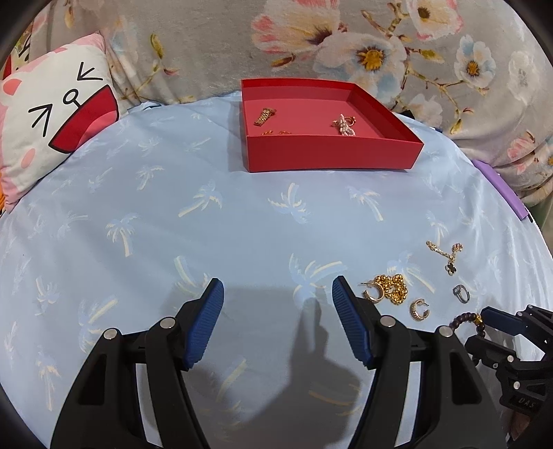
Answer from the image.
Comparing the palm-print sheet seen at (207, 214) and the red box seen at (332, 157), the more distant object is the red box.
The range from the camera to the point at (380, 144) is 0.225m.
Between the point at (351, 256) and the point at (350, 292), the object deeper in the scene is the point at (351, 256).
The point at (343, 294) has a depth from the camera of 0.100m.
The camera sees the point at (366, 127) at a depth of 0.332m.
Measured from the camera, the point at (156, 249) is 0.153m away.
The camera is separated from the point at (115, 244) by 0.150m.
